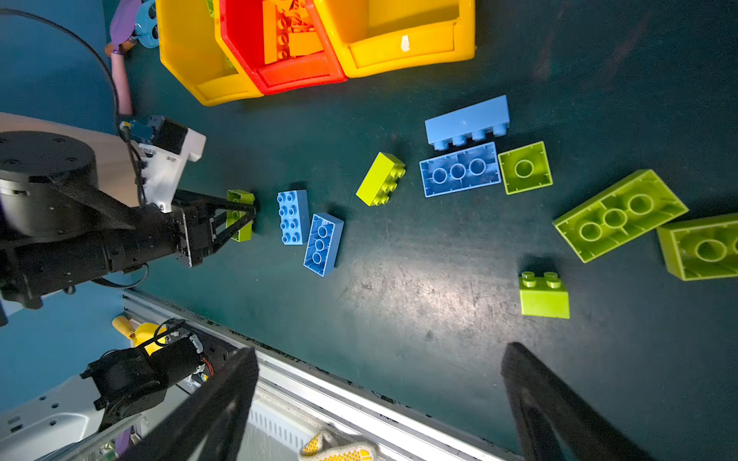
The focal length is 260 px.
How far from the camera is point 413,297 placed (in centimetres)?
28.0

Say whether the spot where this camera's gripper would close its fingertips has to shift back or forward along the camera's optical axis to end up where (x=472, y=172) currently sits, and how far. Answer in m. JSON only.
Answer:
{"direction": "forward", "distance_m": 0.127}

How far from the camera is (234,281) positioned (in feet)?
1.388

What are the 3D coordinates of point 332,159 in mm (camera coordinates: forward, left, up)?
(312, 45, 61)

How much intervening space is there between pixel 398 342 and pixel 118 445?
2.237ft

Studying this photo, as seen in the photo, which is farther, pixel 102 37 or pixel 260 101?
pixel 102 37

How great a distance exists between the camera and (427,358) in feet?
0.919

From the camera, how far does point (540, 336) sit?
22.8 centimetres

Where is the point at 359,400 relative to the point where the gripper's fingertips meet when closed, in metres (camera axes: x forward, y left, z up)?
(0.230, 0.012, -0.168)

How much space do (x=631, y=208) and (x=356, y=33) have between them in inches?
10.24

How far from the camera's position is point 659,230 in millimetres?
182

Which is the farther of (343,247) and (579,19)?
(343,247)

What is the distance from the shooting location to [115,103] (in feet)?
1.765

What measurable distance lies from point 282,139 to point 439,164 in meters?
0.213

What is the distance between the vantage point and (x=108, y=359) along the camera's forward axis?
366 mm

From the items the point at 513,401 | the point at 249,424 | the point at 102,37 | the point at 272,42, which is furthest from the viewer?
the point at 102,37

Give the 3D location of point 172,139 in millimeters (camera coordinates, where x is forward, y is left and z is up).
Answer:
(272, 207, 72)

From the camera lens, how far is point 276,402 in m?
0.393

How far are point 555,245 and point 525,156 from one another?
0.247ft

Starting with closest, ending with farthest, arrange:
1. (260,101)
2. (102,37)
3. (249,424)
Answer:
(260,101), (249,424), (102,37)

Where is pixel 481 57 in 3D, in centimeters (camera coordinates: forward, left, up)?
(22.9, -9.8, 12.8)

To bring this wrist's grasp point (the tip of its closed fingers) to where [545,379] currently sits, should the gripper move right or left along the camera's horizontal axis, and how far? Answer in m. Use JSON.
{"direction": "right", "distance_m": 0.051}

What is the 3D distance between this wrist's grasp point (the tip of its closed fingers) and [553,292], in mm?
170

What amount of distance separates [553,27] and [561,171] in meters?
0.106

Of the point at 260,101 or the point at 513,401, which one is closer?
the point at 513,401

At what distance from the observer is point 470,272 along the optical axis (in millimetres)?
250

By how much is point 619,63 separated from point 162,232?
43.0 cm
